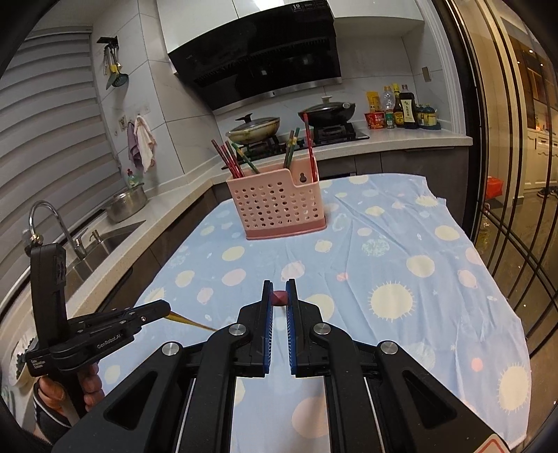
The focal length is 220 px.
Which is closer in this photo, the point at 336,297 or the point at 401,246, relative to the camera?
the point at 336,297

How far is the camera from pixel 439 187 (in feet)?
2.727

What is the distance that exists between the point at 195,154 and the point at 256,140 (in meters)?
0.355

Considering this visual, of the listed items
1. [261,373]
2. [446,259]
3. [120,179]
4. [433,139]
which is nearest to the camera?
[261,373]

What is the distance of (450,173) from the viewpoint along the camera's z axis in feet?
2.552

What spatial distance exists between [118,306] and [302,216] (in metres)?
0.533

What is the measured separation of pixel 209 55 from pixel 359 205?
3.625 ft

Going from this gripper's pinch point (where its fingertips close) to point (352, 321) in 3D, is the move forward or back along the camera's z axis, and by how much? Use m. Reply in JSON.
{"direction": "forward", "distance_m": 0.123}

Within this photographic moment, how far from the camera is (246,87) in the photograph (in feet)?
3.691

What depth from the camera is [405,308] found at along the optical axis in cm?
24.0

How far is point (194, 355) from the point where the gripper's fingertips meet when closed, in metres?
0.071

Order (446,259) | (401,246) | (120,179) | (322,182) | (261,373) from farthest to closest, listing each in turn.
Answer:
(120,179), (322,182), (401,246), (446,259), (261,373)

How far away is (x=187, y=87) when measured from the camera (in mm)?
1023

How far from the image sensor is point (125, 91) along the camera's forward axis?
75.5 cm

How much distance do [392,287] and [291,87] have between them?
51.95 inches

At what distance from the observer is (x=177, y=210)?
742 mm

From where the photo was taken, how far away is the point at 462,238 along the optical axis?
0.301 metres

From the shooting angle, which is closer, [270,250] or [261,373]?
[261,373]

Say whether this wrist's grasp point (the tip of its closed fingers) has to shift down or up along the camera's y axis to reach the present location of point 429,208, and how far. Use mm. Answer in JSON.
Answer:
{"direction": "up", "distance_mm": 97}

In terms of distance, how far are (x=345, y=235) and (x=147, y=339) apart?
421 millimetres

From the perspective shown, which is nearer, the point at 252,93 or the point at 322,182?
the point at 322,182

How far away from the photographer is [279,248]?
0.434 m

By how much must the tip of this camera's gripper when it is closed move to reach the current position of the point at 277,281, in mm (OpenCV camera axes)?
(-7, 42, 226)

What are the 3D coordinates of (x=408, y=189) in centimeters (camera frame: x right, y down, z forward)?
(35.1, -12.4, 50.9)

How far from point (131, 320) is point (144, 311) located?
3.0 cm

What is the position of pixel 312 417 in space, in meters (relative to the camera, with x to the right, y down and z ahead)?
(0.033, 0.187, 0.160)

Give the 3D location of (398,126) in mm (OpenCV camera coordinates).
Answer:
(709, -648, 1037)
